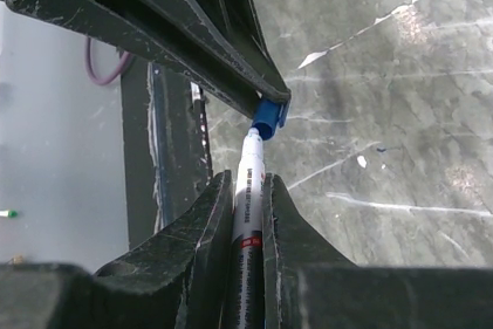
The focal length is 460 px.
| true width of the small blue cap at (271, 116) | 1.4cm |
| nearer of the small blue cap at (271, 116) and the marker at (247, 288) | the marker |
